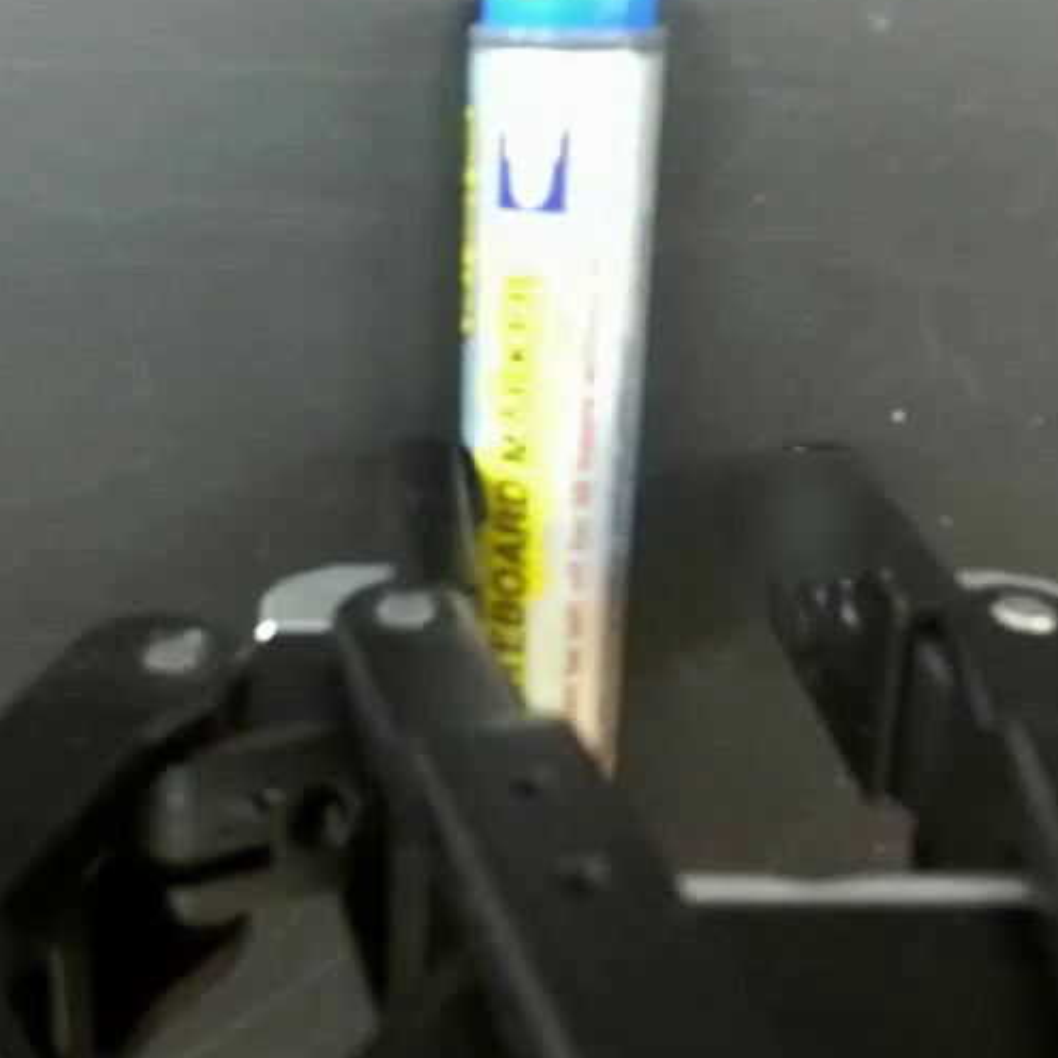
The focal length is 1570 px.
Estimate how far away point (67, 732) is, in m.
0.109
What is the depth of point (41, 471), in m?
0.175
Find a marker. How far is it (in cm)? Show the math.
Location: (554, 236)
Edge pixels: (460, 355), (641, 368)
Size in pixels = √((641 − 460)² + (368 − 355)²) = 181 px
True size ≈ 1.8 cm
Distance from the camera = focal length × true size / size in pixels = 1570 × 1.8 / 181 = 15.6 cm
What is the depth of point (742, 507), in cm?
17.6
